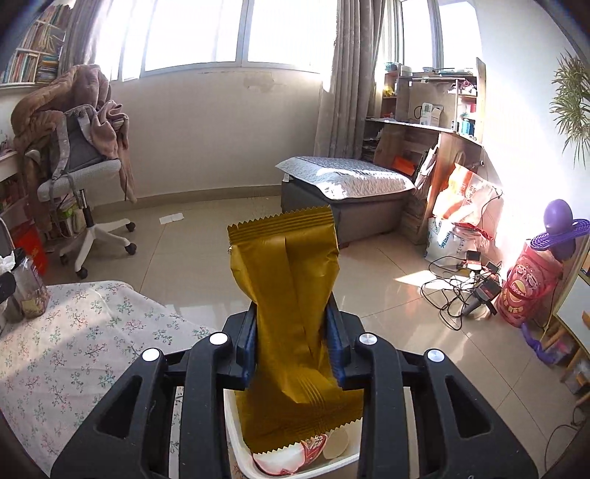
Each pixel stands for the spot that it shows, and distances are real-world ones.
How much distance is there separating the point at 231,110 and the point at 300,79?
0.587 m

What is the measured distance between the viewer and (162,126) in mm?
1322

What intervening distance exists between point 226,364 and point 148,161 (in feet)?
6.092

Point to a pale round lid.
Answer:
[337, 442]

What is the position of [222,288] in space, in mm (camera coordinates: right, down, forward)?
(-283, 185, 846)

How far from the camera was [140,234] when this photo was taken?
45.46 inches

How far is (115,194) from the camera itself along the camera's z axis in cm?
141.6

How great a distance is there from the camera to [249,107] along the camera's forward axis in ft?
4.795

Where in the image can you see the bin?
(236, 435)

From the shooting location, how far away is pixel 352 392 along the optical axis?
88mm

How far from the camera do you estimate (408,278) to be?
94.2 centimetres

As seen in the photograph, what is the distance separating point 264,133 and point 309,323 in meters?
1.743

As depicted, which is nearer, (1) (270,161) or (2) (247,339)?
(2) (247,339)

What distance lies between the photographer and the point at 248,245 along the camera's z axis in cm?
11.5

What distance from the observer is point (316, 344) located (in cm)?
9.9

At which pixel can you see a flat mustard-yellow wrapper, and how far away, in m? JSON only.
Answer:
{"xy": [288, 280], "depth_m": 0.109}

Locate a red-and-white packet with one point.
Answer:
(310,446)

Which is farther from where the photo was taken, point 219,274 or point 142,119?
point 142,119

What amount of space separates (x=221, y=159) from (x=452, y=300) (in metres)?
1.730

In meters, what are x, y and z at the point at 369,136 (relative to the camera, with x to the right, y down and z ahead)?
(0.569, -0.801, 1.552)
